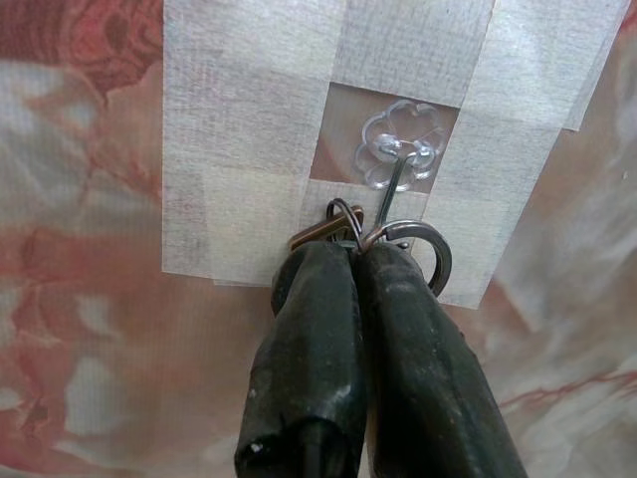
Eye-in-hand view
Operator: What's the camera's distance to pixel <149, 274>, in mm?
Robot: 113
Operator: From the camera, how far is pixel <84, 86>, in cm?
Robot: 8.7
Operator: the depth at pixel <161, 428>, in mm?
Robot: 145
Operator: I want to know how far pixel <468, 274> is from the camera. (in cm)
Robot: 13.2
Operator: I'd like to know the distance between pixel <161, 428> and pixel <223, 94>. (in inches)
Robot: 4.8
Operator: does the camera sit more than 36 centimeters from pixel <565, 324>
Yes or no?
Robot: no
